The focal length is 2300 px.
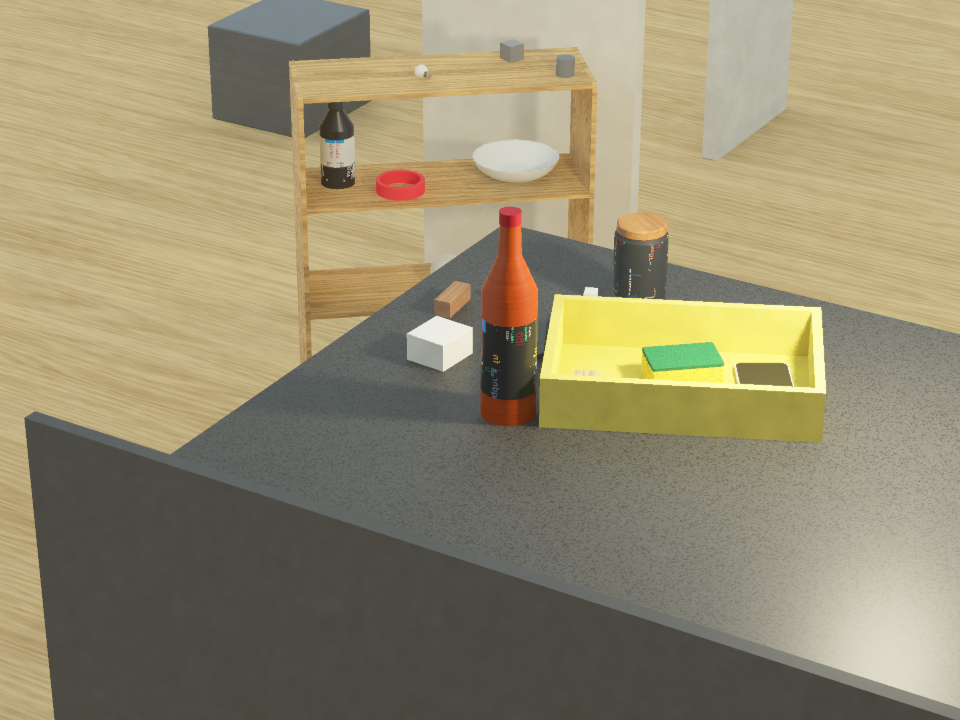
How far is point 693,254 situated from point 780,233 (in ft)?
0.86

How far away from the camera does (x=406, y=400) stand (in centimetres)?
317.5

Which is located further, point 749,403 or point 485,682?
point 749,403

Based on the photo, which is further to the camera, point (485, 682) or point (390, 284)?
point (390, 284)

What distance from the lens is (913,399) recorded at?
3.18 meters

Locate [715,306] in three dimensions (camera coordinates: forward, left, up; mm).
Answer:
(3271, -336, 76)

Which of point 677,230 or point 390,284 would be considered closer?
point 390,284

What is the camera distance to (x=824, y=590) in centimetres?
275.4

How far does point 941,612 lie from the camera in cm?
271.2

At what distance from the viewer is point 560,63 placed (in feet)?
13.86

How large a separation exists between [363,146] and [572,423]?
326.2cm

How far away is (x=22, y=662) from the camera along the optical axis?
13.430ft

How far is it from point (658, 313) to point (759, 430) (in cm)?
29.0

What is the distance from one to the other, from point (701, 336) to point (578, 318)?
17.8cm

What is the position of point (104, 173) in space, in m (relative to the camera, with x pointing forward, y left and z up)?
(6.088, 0.996, 0.495)

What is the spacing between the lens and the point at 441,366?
3.25 m

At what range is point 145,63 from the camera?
6.84 m
